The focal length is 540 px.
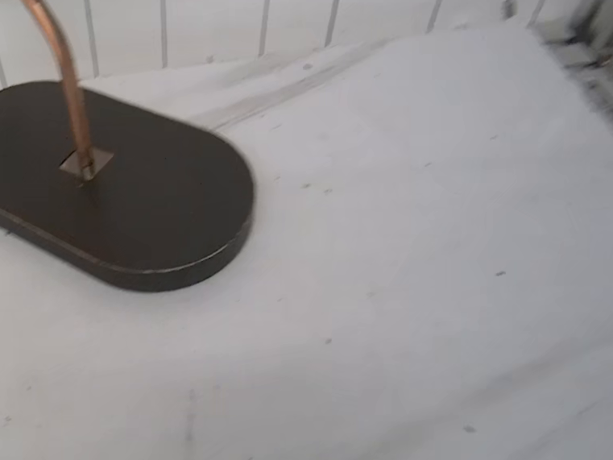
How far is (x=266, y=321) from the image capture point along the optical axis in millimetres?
295

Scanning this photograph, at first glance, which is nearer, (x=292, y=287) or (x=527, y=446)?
(x=527, y=446)

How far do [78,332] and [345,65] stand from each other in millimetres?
287

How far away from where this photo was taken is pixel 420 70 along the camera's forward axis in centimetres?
46.4

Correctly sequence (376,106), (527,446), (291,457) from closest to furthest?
(291,457)
(527,446)
(376,106)

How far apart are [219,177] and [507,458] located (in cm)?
19.2

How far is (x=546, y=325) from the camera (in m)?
0.324

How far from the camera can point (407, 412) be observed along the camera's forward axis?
277 mm

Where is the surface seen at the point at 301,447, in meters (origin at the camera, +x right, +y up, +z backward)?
(-0.002, -0.093, -0.254)

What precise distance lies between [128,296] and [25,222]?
7.5 cm

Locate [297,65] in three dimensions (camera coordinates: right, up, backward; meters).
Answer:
(-0.012, 0.115, -0.454)

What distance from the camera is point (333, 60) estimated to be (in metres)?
0.463

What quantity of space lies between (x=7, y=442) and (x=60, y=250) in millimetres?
106

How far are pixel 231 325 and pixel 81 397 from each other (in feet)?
0.286

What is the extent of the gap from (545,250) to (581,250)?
0.018m

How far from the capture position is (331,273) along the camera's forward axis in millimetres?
324

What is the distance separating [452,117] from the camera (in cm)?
43.0

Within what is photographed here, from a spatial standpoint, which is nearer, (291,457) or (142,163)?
(291,457)

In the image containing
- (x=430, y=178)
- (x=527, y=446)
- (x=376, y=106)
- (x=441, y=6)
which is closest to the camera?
(x=527, y=446)

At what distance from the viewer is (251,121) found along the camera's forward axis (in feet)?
1.325

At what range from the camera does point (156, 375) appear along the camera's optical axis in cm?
26.3

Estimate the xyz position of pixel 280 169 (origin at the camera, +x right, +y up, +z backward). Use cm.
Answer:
(-1.9, 3.6, -37.4)
